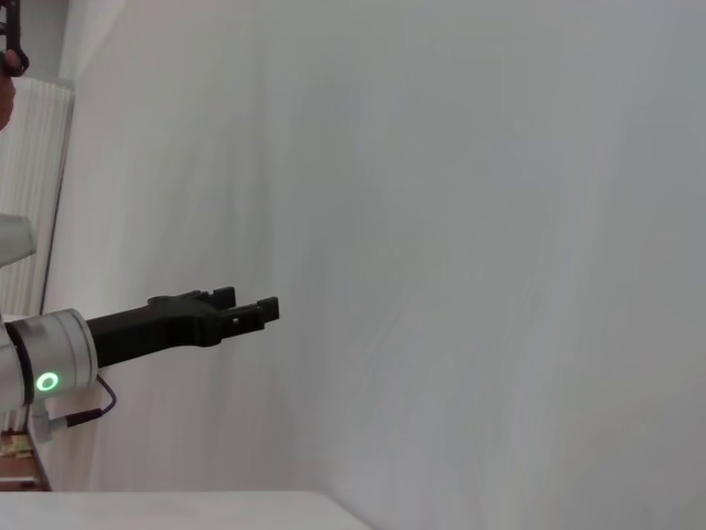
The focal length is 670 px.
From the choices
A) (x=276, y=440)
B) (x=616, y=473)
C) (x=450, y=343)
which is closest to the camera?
(x=616, y=473)

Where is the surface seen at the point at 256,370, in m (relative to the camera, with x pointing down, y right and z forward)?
(0.137, -0.137, 0.881)

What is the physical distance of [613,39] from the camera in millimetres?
476

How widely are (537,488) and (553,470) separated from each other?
0.068 ft

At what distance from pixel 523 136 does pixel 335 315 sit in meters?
0.299

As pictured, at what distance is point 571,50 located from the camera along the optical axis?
50.9cm

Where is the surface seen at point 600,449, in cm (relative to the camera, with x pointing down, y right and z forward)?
(12.0, 15.8, 44.2)

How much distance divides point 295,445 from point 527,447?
35.0 centimetres

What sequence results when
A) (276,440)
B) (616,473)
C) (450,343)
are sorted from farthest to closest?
(276,440), (450,343), (616,473)

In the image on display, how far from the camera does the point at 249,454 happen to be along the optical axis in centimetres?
86.4

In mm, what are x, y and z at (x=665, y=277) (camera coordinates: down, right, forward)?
(7, 189, 417)

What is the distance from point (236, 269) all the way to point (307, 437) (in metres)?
0.320

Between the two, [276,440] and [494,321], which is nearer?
[494,321]

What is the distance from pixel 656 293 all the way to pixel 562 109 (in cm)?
16.5

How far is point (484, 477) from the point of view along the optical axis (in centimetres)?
52.7

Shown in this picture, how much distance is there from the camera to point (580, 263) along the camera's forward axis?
1.553 feet

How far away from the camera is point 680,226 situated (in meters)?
0.412

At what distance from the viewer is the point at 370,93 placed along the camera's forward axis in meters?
0.739

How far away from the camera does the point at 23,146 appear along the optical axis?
299.8 centimetres

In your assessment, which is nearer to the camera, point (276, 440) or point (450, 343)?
point (450, 343)

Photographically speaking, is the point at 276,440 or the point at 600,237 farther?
the point at 276,440

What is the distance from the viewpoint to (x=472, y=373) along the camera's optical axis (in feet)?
1.819

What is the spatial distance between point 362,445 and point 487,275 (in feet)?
0.752
